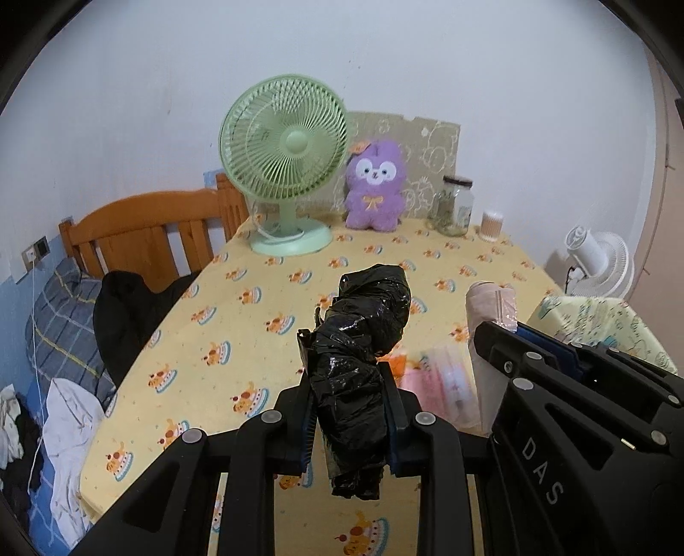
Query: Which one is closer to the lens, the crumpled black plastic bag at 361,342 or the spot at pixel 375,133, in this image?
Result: the crumpled black plastic bag at 361,342
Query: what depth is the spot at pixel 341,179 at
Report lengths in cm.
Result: approx. 63.1 centimeters
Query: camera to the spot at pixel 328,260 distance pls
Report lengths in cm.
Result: approx. 47.3 centimeters
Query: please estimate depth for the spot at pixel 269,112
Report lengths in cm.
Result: approx. 30.1 centimeters
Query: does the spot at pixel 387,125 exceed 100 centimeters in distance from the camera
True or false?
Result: false
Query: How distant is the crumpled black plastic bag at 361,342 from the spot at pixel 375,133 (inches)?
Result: approx. 24.7 inches
